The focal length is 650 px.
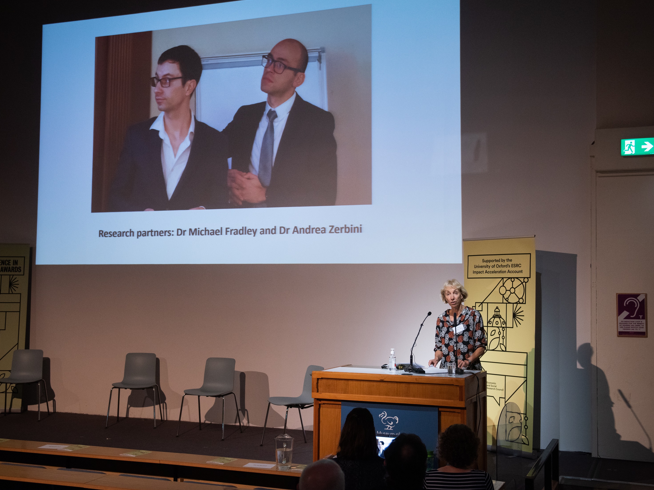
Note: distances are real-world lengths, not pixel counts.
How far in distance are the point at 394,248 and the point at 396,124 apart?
3.83 feet

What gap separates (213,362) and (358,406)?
119 inches

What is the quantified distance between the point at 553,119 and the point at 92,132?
478cm

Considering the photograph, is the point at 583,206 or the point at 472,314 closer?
the point at 472,314

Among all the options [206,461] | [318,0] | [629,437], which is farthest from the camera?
[318,0]

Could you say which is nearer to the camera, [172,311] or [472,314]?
[472,314]

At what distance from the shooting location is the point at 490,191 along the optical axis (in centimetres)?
596

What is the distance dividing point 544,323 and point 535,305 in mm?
386

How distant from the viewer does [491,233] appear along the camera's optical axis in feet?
19.5

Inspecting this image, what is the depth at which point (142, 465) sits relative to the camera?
3947 millimetres

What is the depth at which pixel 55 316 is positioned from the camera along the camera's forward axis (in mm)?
7384

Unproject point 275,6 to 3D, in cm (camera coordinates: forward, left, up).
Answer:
(659, 52, 243)

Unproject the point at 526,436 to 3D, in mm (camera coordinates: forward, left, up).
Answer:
(5318, -1651, -1591)

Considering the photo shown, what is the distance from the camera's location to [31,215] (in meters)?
7.59

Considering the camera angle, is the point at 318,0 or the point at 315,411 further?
the point at 318,0

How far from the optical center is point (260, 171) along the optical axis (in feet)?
21.3

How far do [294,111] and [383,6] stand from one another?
4.25 ft

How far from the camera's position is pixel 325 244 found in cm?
626

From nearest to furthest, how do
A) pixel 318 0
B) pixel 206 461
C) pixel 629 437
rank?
pixel 206 461 → pixel 629 437 → pixel 318 0

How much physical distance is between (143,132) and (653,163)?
4.94 meters

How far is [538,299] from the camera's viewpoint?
5.79m

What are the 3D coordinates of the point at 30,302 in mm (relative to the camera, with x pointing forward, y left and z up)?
(7506, 3428, -668)

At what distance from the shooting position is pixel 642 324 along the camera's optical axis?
534 cm
